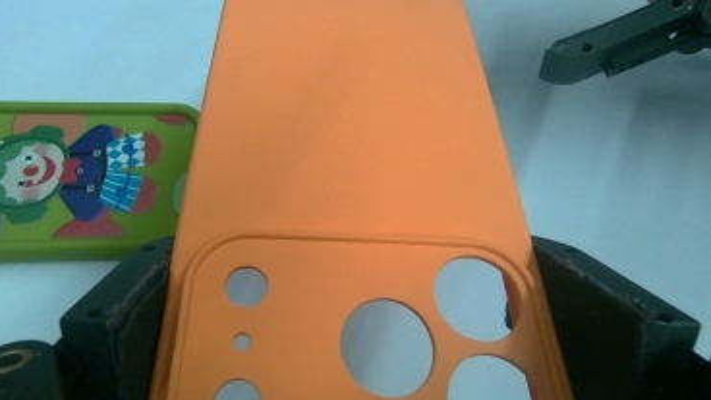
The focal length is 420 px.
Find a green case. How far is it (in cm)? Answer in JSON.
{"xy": [45, 180], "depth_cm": 17.6}
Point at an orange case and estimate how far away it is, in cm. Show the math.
Position in the image: (350, 188)
Edges: (178, 230), (526, 230)
Size in pixels = 526 - 178 = 348 px
True size: about 6.7 cm
Distance = focal length * true size / size in pixels = 420 * 6.7 / 348 = 8.1 cm
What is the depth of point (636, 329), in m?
0.062
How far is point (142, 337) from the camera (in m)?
0.068
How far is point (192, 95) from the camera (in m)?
0.220
